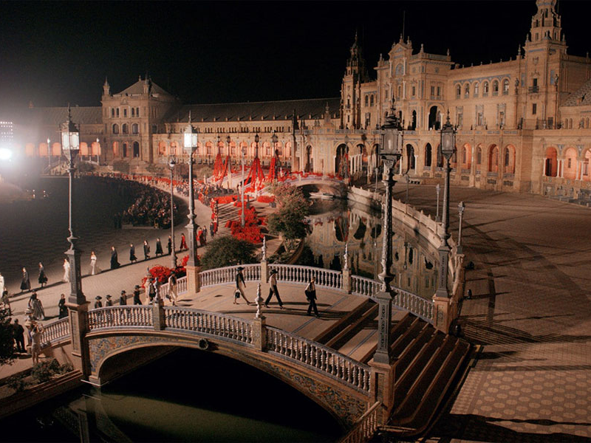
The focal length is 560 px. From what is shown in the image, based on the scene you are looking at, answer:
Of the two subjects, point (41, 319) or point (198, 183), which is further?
point (198, 183)

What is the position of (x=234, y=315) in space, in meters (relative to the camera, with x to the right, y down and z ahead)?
(-1.72, 2.67, 15.92)

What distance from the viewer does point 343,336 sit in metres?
15.3

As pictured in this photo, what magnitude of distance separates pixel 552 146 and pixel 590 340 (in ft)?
145

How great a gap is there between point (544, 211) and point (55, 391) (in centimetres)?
3685

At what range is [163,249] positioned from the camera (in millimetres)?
35149

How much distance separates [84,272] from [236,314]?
50.7 ft

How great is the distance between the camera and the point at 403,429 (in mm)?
11860

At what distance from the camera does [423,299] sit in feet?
55.4

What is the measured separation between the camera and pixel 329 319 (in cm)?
1639

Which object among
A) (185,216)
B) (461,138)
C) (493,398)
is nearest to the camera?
(493,398)

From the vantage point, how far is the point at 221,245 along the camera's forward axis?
81.3 ft

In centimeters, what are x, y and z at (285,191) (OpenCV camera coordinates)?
(-90, -276, 5153)

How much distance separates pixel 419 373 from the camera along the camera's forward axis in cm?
1404

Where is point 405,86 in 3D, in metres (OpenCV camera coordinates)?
(14.45, -17.72, 72.20)

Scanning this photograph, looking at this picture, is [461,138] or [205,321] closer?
[205,321]

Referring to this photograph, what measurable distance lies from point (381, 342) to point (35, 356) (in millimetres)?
11191

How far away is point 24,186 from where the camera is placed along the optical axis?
3100 inches

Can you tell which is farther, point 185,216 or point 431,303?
point 185,216

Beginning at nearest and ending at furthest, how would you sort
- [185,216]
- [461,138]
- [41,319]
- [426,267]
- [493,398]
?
[493,398] → [41,319] → [426,267] → [185,216] → [461,138]

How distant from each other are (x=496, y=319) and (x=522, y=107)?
49.2 meters

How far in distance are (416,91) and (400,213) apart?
3132 cm

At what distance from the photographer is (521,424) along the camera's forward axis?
1169cm
